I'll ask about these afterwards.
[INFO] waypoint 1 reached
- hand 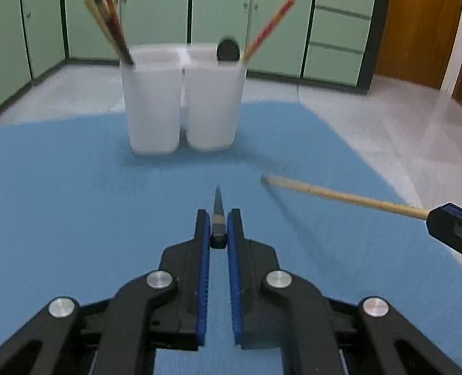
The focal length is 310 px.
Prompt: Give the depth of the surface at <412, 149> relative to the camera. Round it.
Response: Roughly 1.4 meters

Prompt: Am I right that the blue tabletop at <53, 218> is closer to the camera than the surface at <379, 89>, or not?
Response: Yes

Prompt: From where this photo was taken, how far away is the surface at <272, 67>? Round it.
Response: Roughly 1.8 meters

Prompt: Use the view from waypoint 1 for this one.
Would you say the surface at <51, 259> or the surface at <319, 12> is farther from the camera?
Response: The surface at <319, 12>

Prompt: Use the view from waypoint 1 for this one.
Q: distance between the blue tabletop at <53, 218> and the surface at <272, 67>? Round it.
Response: Roughly 1.8 meters

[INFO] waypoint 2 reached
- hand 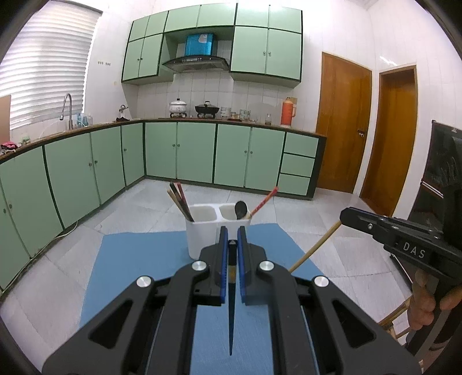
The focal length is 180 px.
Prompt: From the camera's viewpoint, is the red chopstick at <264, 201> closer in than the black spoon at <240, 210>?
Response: Yes

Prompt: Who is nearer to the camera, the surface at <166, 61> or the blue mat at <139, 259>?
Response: The blue mat at <139, 259>

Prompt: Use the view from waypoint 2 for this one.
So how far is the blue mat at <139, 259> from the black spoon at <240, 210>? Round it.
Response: Roughly 0.3 meters

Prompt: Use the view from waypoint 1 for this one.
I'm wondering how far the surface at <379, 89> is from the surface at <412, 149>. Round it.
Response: Roughly 0.8 meters

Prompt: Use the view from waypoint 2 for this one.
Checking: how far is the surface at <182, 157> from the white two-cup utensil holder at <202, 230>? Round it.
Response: Roughly 1.8 meters

